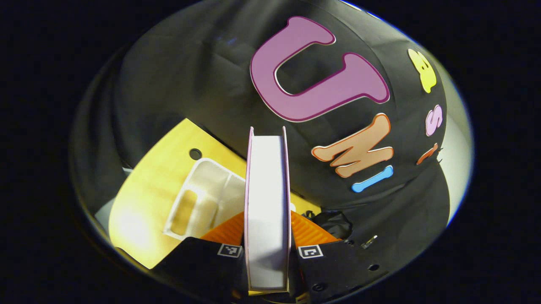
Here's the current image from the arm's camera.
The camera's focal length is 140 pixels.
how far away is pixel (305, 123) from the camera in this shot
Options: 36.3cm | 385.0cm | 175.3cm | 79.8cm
36.3cm
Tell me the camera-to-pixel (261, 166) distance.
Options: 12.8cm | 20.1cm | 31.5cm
12.8cm
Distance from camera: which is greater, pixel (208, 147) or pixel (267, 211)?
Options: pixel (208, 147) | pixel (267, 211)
pixel (208, 147)
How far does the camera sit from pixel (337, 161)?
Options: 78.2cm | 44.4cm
44.4cm
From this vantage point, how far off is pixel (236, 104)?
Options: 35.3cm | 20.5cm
35.3cm
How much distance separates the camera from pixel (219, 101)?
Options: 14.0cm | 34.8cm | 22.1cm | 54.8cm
34.8cm
